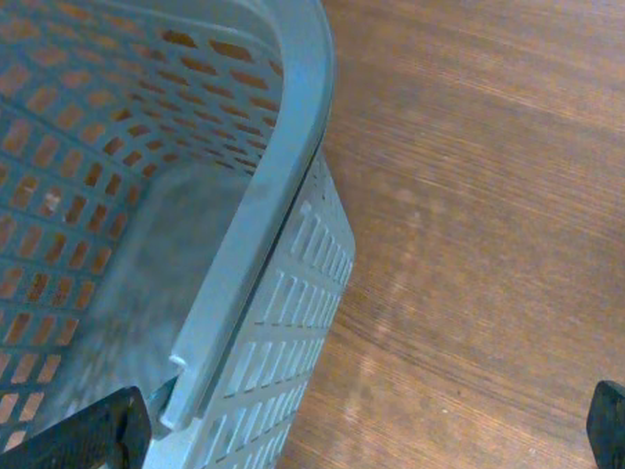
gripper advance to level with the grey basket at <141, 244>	326 mm
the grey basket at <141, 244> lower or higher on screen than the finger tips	higher
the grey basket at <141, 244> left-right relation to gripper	left
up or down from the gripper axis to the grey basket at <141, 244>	down
